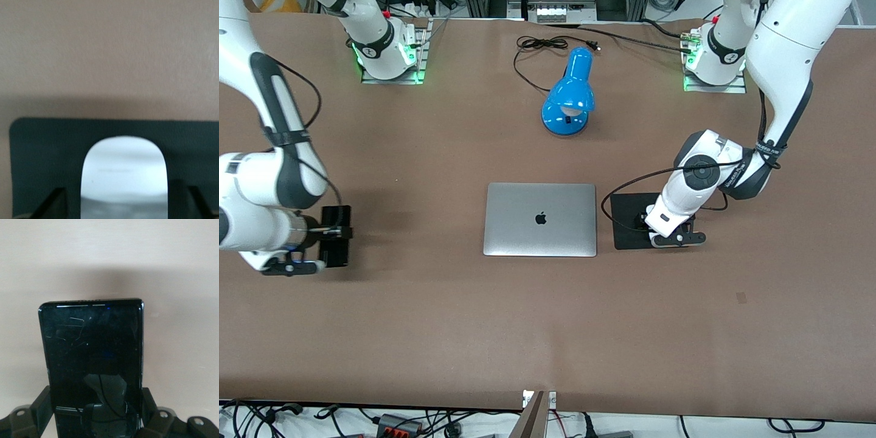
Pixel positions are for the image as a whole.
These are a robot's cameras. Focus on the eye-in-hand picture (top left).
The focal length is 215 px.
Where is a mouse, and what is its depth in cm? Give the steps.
Location: (124, 188)
Edges: (81, 188), (167, 188)
Apparent size = 167 - 81 = 86 px
Physical size: about 5.9 cm
Depth = focal length * physical size / apparent size = 215 * 5.9 / 86 = 14.8 cm
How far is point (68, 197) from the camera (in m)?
0.16
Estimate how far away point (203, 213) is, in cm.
11.5
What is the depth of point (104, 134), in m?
0.16
